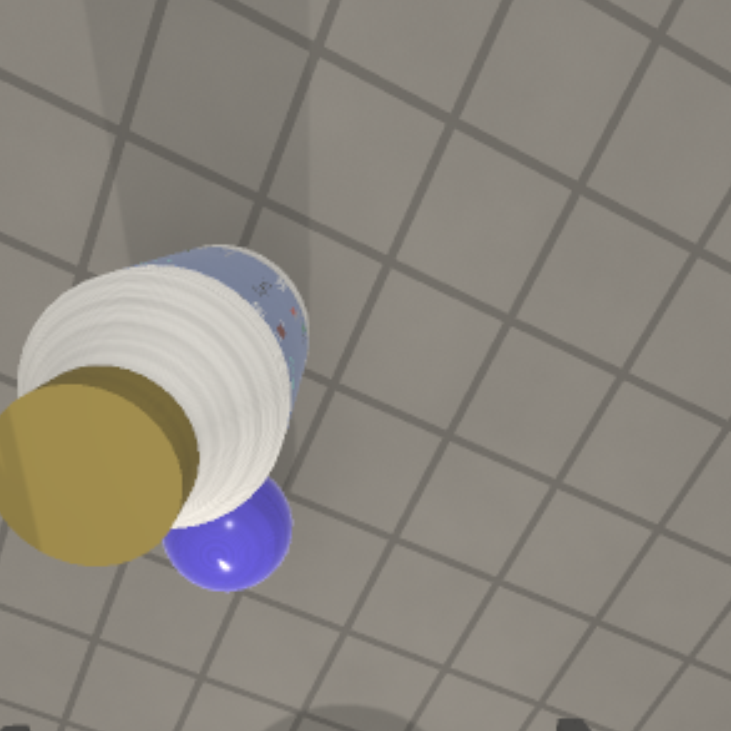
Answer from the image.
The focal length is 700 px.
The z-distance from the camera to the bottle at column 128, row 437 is 0.10 meters.
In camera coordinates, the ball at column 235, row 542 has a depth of 0.21 meters.
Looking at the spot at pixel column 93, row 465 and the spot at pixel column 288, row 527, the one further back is the spot at pixel column 288, row 527.
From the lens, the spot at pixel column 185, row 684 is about 0.26 meters away.
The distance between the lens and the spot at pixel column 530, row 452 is 0.25 meters.
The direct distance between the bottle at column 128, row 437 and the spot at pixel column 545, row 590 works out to 0.20 meters.
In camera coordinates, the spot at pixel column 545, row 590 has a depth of 0.26 meters.
